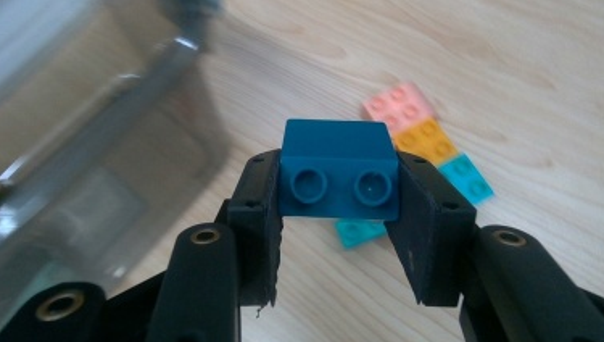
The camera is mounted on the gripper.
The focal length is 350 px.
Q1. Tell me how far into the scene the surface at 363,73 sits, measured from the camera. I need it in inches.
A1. 10.7 in

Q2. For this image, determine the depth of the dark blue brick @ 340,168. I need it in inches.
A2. 3.8 in

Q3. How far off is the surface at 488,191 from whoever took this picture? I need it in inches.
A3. 8.5 in

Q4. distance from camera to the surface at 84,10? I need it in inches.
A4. 12.2 in

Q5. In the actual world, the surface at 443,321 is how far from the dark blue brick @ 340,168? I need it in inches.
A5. 6.4 in

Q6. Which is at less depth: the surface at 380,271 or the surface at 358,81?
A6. the surface at 380,271

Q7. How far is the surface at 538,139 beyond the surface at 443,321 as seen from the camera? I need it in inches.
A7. 1.4 in

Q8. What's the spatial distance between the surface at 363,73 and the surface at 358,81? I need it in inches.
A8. 0.3 in

